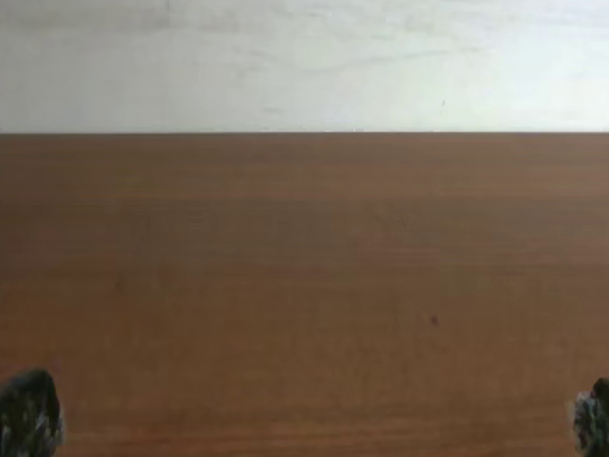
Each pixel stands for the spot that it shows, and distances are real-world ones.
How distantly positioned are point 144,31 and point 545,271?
1.490 feet

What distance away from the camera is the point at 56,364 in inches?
13.22

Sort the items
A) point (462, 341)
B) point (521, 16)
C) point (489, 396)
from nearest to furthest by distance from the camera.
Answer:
point (489, 396)
point (462, 341)
point (521, 16)

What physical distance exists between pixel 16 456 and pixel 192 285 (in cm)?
31.4

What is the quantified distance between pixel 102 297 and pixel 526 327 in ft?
0.938

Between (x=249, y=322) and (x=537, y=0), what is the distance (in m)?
0.438

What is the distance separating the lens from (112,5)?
0.561 m

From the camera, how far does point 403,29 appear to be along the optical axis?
0.560 m

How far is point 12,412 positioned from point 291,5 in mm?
535

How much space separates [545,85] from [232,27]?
1.128 feet

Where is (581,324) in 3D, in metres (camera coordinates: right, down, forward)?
(0.181, 0.063, 0.352)

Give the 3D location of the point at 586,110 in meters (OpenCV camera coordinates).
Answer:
(0.319, -0.133, 0.598)

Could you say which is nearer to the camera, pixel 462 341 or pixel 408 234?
pixel 462 341

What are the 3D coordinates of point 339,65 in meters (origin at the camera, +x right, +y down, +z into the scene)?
(0.038, -0.175, 0.583)

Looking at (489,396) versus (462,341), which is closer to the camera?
(489,396)

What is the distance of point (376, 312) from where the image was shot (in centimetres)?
36.6

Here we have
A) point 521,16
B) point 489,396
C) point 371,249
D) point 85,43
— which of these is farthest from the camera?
point 85,43

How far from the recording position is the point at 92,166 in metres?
0.557

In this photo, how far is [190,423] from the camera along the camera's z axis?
298 millimetres

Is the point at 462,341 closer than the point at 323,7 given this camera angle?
Yes

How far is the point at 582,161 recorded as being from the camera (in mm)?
550

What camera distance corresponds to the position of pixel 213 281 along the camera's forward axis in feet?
1.303

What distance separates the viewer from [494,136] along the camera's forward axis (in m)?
0.607
